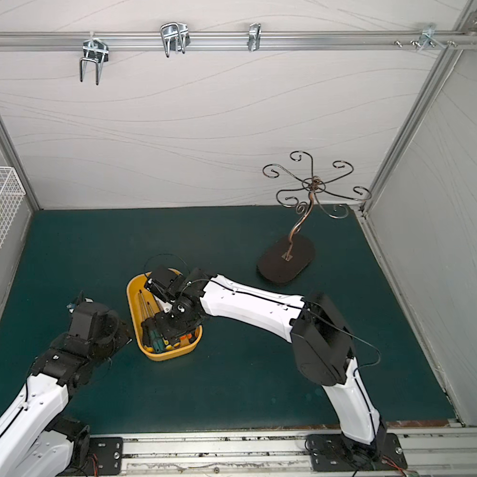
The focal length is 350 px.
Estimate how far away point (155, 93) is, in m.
0.95
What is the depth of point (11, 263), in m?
1.10
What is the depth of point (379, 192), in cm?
118.2
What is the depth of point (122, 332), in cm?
74.1
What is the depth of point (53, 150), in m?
1.09
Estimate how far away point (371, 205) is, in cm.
123.6
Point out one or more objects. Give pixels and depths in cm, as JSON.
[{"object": "brown metal jewelry stand", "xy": [289, 258], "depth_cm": 107.2}, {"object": "aluminium base rail", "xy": [166, 459], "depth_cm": 75.8}]
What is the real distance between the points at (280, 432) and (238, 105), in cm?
84.1
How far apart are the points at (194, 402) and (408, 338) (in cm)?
59.9
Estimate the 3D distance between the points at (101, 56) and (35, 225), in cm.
64.7
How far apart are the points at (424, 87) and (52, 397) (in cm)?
113.1
